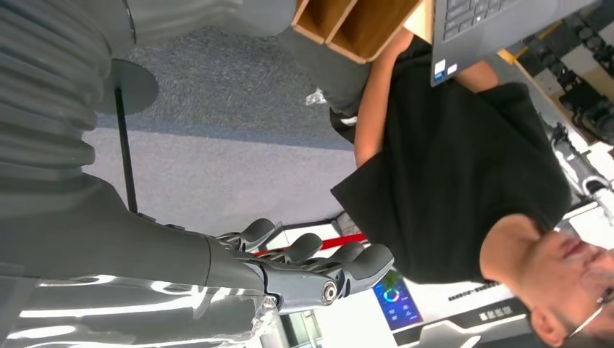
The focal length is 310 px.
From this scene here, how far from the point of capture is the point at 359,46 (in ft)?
0.662

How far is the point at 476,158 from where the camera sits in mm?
596

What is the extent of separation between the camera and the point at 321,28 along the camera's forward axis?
191 millimetres

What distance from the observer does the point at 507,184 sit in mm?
571

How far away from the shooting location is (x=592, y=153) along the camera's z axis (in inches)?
61.35

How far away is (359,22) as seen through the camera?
20.2 cm

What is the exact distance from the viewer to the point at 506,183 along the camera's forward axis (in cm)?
57.1

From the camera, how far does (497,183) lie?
57.4cm

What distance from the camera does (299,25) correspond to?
7.22 inches
